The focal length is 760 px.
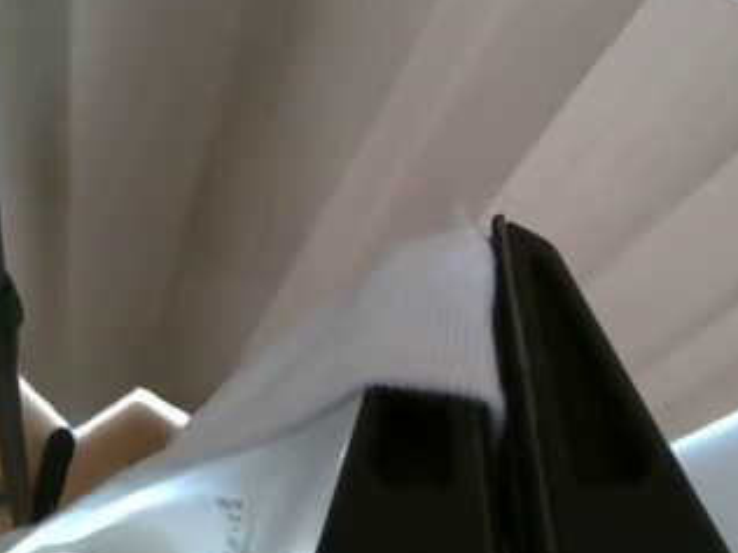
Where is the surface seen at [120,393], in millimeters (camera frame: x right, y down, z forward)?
(-392, 182, 1225)

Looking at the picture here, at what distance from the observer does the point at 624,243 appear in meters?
0.804

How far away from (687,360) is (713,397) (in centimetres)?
13.2

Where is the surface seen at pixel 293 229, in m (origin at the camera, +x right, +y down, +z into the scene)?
(-0.084, -0.052, 0.841)

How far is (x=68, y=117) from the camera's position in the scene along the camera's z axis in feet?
2.162

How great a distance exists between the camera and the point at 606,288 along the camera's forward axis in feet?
2.868

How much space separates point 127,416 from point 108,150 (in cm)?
69.5

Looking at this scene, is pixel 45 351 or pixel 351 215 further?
pixel 45 351

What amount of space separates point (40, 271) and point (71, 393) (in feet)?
1.151

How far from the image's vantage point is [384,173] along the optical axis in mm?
747

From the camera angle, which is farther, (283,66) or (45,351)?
(45,351)

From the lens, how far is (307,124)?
0.706 metres

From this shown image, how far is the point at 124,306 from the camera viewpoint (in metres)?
0.983

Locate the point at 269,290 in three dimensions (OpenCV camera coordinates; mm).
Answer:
(-124, 16, 951)

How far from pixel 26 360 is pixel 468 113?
0.702m

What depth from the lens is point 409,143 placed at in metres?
0.707

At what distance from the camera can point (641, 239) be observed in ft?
2.600

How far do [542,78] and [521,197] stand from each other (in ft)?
0.495

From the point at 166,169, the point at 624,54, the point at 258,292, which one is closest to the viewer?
the point at 624,54

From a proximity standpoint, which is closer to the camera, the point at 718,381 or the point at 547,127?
the point at 547,127

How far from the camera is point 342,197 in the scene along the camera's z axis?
78.3 cm

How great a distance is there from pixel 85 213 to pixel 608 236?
20.99 inches

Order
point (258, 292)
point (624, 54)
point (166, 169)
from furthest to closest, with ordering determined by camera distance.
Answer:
point (258, 292)
point (166, 169)
point (624, 54)
